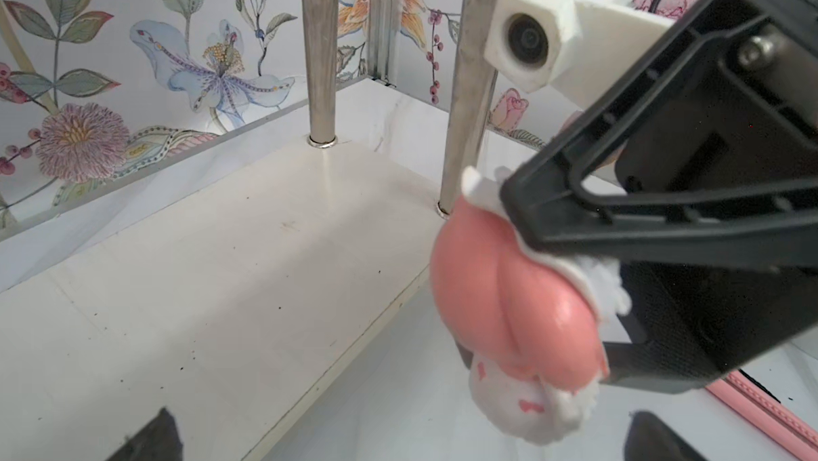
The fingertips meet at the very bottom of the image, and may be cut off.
In the gripper's own frame, the round pink-and-white toy near column 507, row 306's up/down displacement from the approach line is 2.5 centimeters up.
With respect to the gripper tips, the lateral displacement of the round pink-and-white toy near column 507, row 306 is 2.2 centimeters to the right.
